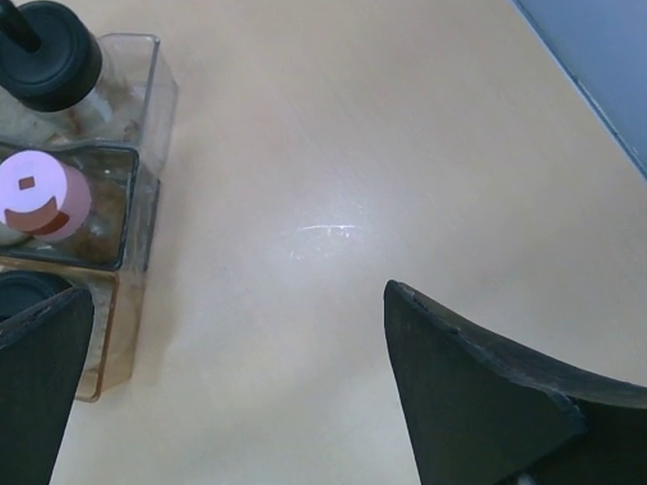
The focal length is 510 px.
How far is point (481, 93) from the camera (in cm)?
37.2
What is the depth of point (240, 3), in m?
0.405
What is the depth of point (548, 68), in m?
0.369
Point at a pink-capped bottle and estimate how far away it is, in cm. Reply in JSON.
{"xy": [42, 197], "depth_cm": 27.7}
